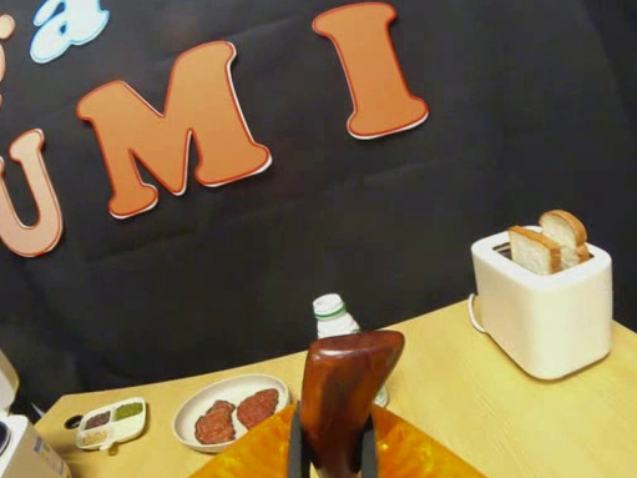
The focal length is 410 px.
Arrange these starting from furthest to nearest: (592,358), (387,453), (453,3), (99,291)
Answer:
(99,291)
(453,3)
(592,358)
(387,453)

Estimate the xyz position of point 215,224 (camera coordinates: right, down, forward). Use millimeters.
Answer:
(-195, -31, 735)

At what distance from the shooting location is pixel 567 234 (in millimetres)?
365

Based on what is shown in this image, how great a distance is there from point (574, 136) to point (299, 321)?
0.69m

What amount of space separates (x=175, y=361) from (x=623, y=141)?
111.8 centimetres

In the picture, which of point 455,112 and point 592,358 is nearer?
point 592,358

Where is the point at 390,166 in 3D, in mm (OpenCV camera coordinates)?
(128, -145, 689)

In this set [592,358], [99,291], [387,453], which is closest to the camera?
[387,453]

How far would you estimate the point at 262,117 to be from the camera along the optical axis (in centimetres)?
67.6

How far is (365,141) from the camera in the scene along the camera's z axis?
26.75 inches

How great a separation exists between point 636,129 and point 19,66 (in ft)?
4.50

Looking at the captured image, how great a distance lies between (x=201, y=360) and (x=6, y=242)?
587 mm

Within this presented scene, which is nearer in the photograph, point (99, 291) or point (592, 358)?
point (592, 358)

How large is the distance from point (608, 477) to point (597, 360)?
7.09 inches

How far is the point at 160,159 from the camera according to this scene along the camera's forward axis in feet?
2.31

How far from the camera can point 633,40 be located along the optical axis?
0.51 metres

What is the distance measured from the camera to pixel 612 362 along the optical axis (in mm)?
363

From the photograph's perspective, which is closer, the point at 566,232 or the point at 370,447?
the point at 370,447

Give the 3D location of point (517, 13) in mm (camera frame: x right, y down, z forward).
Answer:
(389, -500, 591)

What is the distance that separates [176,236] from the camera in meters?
0.75

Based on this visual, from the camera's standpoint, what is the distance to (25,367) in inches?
34.84

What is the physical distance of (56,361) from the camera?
865 millimetres

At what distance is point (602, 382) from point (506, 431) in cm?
13.1
